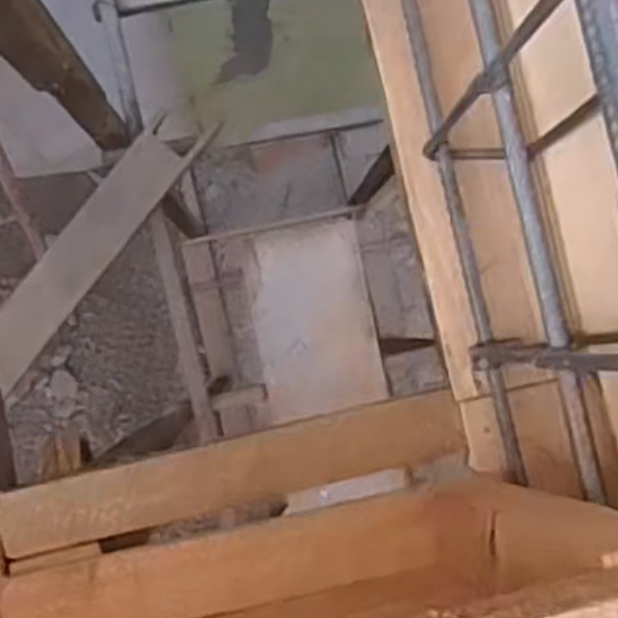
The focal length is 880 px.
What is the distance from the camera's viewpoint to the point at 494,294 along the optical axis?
0.65m

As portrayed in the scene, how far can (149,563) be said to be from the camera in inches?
24.56

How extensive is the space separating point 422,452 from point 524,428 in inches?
3.11

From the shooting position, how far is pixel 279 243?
1768mm

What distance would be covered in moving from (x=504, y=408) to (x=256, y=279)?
3.684ft

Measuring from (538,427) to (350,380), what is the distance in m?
1.13

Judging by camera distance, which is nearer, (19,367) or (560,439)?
(560,439)

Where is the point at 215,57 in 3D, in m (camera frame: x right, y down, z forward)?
(-0.239, -0.641, 2.222)

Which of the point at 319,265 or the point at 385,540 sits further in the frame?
the point at 319,265

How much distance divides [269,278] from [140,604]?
3.800 feet

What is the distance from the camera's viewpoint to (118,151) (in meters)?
1.74

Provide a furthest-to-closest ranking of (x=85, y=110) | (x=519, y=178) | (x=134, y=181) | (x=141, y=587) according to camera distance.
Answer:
(x=134, y=181) > (x=85, y=110) > (x=141, y=587) > (x=519, y=178)

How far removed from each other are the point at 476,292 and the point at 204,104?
5.921ft

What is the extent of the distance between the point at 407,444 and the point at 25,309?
42.39 inches

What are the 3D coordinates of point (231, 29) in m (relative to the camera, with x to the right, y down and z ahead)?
(-0.188, -0.671, 2.096)

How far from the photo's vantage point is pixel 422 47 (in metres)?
0.66

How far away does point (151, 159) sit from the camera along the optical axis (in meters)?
1.67

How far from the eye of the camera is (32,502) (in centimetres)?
65.6

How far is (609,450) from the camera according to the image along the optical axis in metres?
0.65

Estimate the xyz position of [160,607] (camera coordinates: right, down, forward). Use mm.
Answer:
(-107, 214, 625)

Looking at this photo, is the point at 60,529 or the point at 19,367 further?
the point at 19,367

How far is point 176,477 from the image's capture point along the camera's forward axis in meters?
0.67

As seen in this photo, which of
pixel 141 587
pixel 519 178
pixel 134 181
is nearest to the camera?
pixel 519 178
